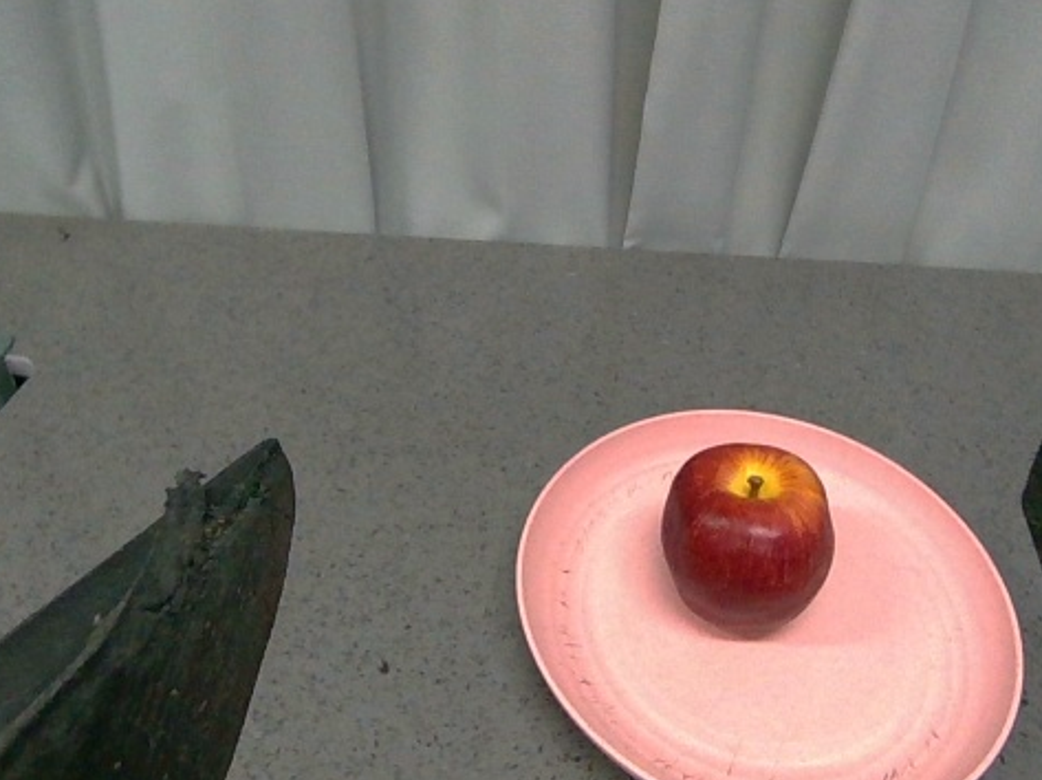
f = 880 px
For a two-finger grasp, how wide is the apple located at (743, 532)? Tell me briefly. Close to 7.3 cm.
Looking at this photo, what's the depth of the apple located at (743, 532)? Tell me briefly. About 36.5 cm from the camera.
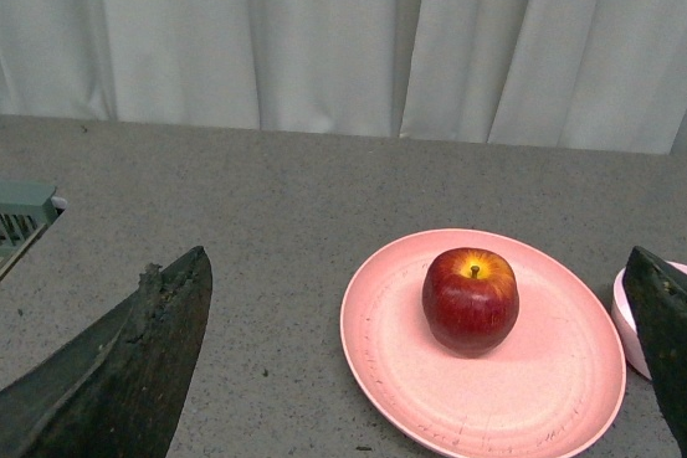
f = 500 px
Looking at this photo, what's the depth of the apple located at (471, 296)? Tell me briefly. About 36.6 cm from the camera.
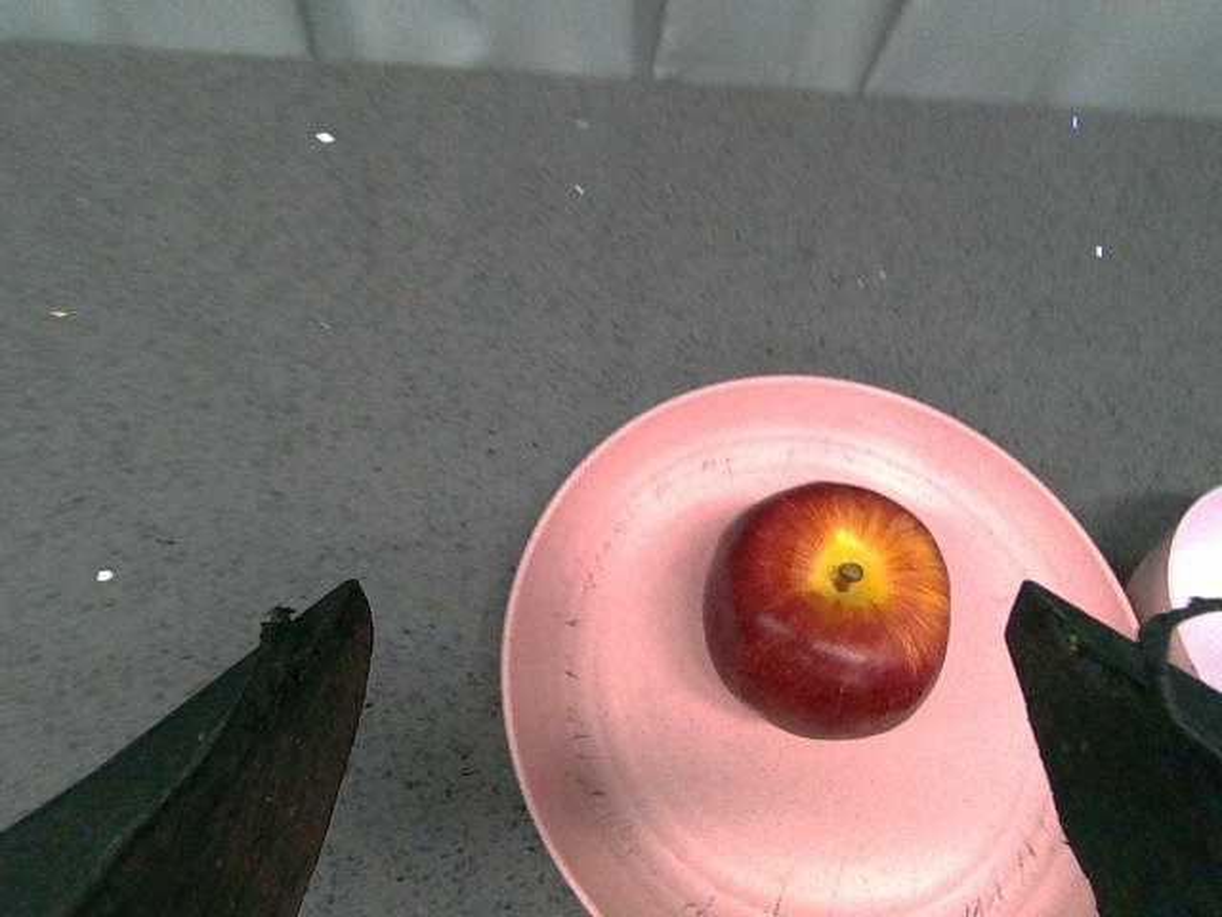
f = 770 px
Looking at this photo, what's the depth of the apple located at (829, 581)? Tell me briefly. About 22.1 cm from the camera.
